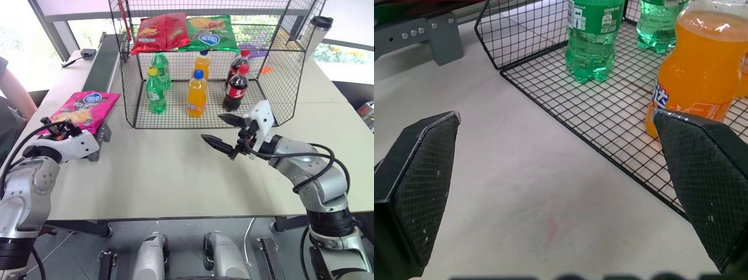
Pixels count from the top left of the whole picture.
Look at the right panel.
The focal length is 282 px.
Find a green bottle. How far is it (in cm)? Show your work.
Location: (594, 15)
Edges: (568, 9), (622, 12)
Span in pixels = √((622 − 568)² + (12 − 9)²) = 54 px
Physical span ≈ 5.9 cm
Distance = focal length × physical span ÷ span in pixels = 282 × 5.9 ÷ 54 = 30.8 cm
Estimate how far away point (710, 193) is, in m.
0.070
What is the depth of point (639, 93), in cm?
33.3
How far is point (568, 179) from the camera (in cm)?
24.1
